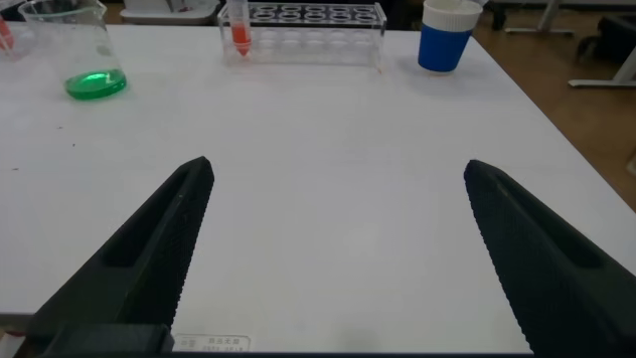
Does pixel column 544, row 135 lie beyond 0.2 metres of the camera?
Yes

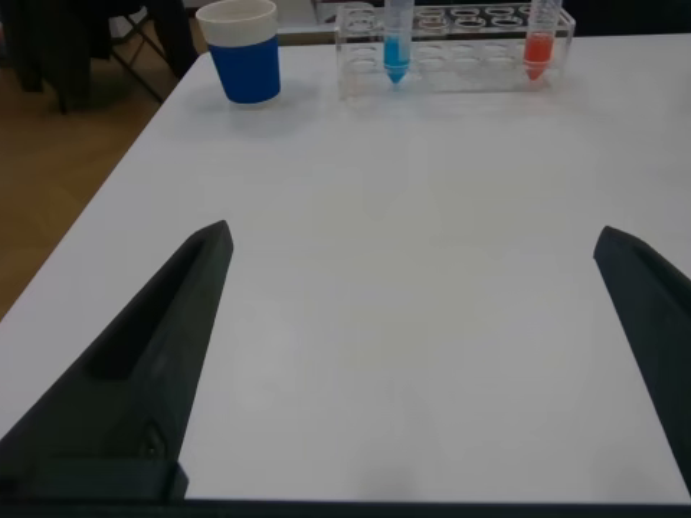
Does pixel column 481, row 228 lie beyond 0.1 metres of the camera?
Yes

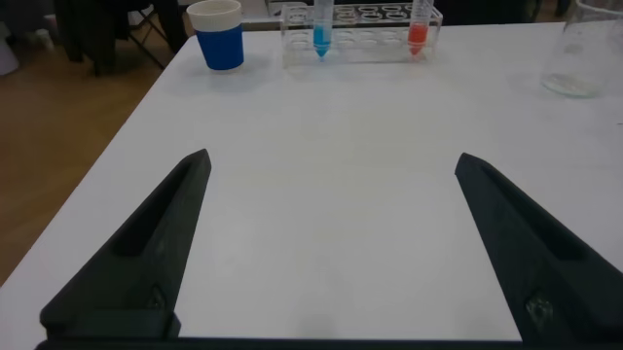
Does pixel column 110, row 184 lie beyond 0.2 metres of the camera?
Yes

